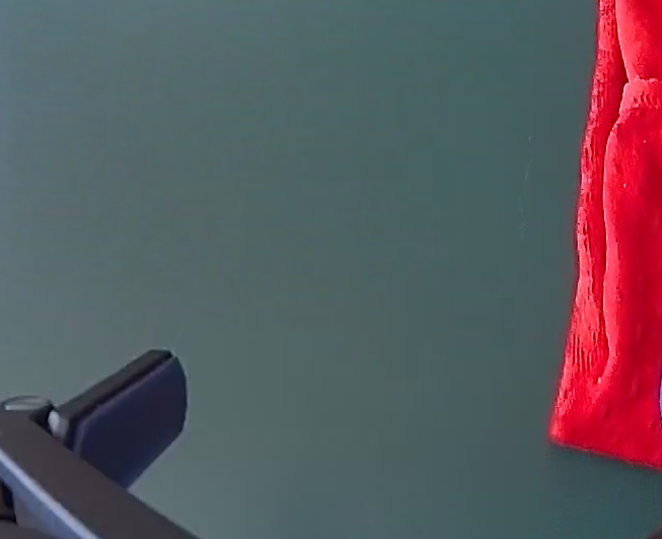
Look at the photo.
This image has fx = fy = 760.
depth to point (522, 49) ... 28.2 centimeters
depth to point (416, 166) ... 26.2 centimeters
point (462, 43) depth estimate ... 28.7 centimeters
